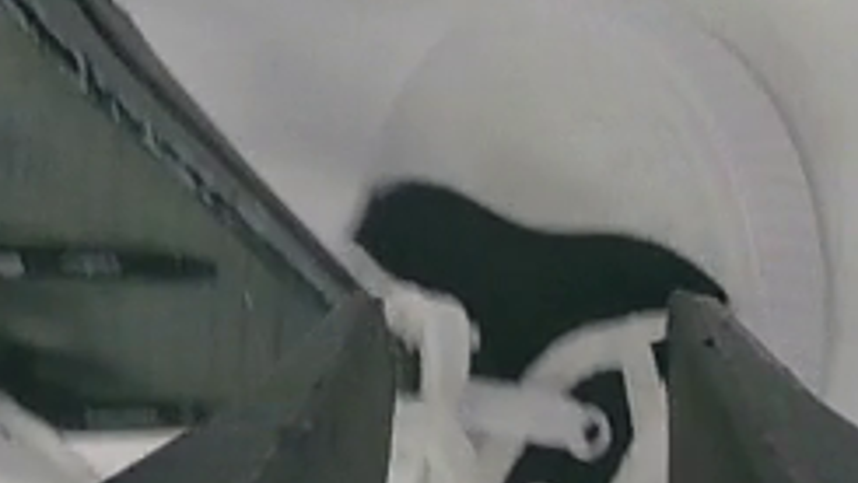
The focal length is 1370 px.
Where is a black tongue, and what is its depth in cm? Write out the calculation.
Pixel: (530, 288)
Edges: (509, 376), (546, 233)
Apparent size = √((546 − 509)² + (376 − 233)²) = 148 px
Actual size ≈ 2.7 cm
Distance = focal length × actual size ÷ apparent size = 1370 × 2.7 ÷ 148 = 25.0 cm
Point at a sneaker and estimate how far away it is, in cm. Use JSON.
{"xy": [586, 159], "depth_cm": 25.2}
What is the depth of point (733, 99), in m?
0.26
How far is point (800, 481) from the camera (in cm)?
9.2
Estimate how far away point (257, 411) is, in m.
0.11
